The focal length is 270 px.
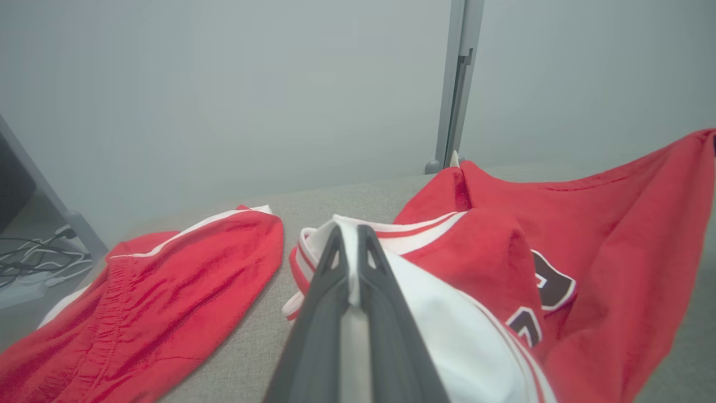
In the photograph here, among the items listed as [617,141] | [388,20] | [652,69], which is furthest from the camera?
[617,141]

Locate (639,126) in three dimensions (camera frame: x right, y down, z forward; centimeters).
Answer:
(84.9, -26.8, 79.0)

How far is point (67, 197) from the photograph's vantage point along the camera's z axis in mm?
625

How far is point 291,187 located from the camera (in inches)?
28.20

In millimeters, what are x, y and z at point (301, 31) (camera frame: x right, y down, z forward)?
(-111, -360, 530)

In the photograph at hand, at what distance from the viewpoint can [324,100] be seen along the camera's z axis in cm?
61.1

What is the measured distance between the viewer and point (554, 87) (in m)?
0.686

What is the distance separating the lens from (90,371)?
18.4 centimetres

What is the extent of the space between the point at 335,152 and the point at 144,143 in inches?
16.81

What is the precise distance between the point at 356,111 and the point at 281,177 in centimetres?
24.6

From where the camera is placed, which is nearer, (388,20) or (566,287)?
(566,287)

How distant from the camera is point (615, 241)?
0.184 m

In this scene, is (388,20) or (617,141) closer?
(388,20)

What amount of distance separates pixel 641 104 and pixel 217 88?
3.689 ft

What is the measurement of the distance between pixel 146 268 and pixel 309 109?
483 millimetres

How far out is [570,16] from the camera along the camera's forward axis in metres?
0.595

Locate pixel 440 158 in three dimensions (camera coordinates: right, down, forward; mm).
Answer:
(224, -154, 750)

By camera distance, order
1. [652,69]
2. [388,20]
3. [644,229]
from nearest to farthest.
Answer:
1. [644,229]
2. [388,20]
3. [652,69]

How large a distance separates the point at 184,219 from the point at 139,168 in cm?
38.2

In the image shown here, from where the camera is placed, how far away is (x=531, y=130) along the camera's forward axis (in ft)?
2.452

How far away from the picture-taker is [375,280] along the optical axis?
77 mm

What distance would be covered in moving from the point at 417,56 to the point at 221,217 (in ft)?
1.772
